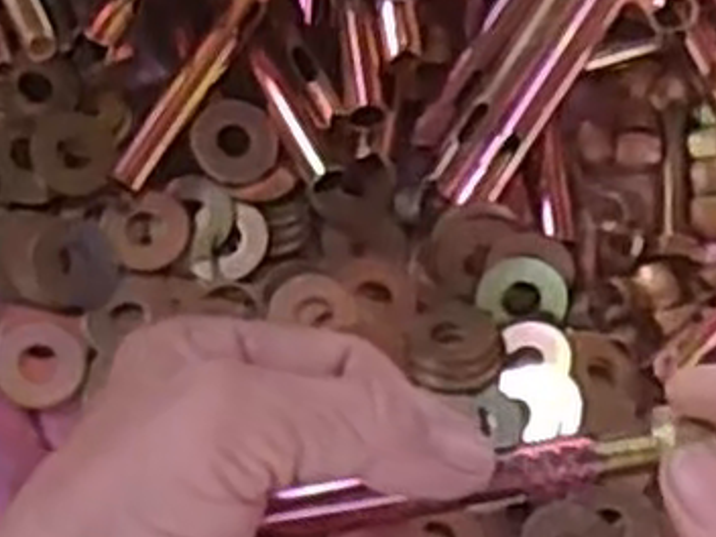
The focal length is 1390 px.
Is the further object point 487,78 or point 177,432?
point 487,78

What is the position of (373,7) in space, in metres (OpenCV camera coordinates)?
(0.004, -0.076, 0.403)

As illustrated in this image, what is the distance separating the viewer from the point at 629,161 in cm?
43.0

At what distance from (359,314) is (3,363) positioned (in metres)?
0.097

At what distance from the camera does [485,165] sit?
40.1 centimetres

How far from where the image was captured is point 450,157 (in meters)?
0.402

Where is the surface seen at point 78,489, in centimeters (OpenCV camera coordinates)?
(-5.3, 4.2, 26.2)

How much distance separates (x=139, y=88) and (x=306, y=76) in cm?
4.9

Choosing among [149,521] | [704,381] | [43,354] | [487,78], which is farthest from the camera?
[487,78]

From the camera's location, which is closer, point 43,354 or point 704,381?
point 704,381

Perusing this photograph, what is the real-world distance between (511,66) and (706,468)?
0.165 meters

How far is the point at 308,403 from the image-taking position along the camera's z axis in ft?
0.871

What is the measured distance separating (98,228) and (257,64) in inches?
2.66

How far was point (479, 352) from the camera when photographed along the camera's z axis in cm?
38.0

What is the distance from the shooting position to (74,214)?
385 mm

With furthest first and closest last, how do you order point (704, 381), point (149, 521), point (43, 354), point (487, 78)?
point (487, 78) → point (43, 354) → point (704, 381) → point (149, 521)

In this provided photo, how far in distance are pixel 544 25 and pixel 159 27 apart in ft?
0.371

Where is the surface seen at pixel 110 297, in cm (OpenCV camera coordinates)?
(-6.8, 0.8, 38.0)

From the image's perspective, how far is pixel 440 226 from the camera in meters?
0.394

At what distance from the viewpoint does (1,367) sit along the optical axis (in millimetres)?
365

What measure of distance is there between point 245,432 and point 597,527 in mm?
141

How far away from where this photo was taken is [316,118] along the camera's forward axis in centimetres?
40.2

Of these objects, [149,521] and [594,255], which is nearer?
[149,521]
